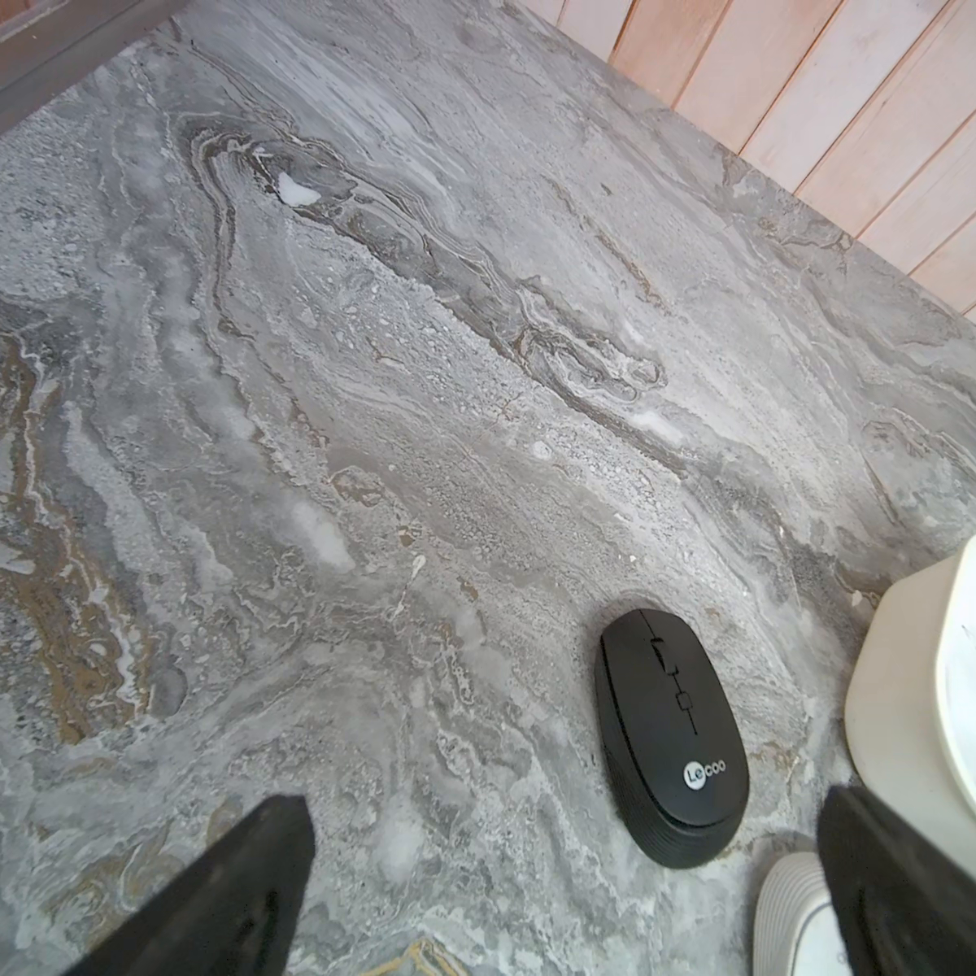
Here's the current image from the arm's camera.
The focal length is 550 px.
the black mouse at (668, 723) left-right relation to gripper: right
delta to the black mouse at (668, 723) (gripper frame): right 1.6 inches, then down 3.3 inches, then forward 3.7 inches
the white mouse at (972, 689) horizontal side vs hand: right
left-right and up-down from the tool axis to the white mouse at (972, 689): right 8.4 inches, then down 4.9 inches
